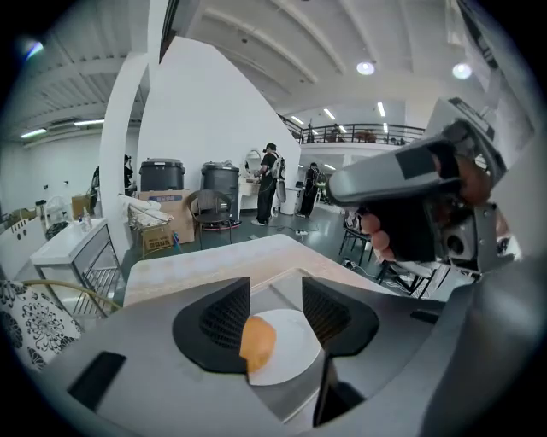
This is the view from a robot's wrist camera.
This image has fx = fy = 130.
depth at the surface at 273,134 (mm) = 2842
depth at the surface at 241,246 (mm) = 464
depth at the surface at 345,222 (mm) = 1591
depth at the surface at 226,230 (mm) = 2003
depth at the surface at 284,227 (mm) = 2559
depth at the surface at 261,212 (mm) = 2470
